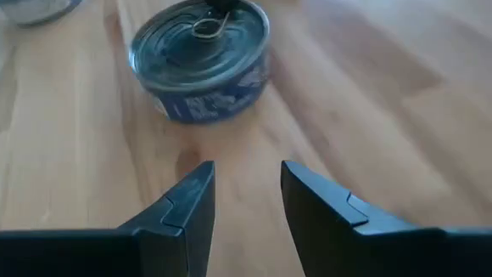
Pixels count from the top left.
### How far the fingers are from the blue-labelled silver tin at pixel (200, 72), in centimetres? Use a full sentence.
From the fingertips, the distance to the blue-labelled silver tin at pixel (200, 72) comes to 6.4 centimetres.

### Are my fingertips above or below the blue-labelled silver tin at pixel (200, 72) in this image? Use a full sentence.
In the image, the fingertips are below the blue-labelled silver tin at pixel (200, 72).

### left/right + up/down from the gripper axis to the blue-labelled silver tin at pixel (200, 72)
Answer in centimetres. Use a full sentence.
The alignment correction needed for the blue-labelled silver tin at pixel (200, 72) in the end effector's frame is 2.4 centimetres to the left and 3.0 centimetres up.

